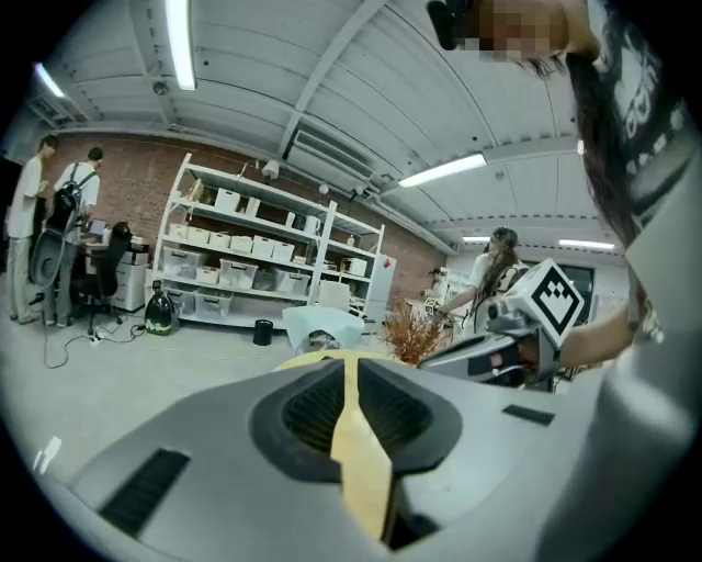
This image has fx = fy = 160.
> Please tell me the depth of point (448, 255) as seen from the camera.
Close to 500.3 centimeters.
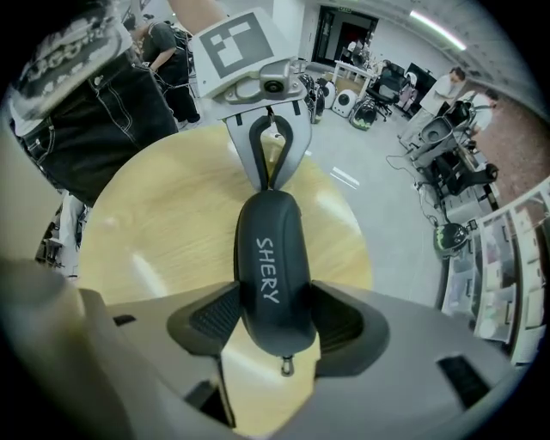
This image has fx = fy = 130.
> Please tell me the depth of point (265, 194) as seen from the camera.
Close to 12.2 centimeters.
